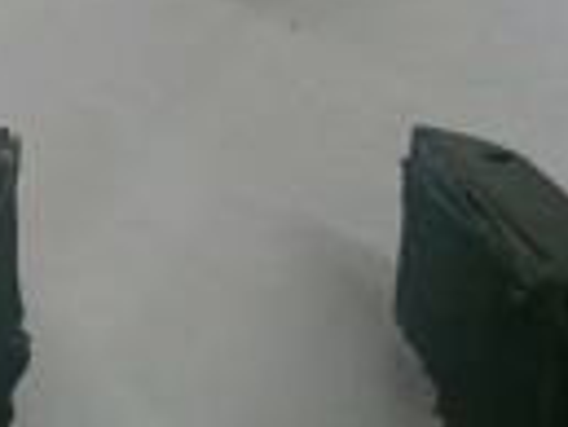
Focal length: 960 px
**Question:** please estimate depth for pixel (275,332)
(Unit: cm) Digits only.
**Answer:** 12.4

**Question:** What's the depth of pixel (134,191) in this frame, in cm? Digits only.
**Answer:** 13.2

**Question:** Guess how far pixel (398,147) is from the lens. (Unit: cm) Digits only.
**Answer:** 13.4

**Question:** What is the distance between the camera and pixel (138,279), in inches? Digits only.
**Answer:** 5.0

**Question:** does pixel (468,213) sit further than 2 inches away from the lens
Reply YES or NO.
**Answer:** YES

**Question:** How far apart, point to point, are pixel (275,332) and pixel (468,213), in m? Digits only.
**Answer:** 0.045

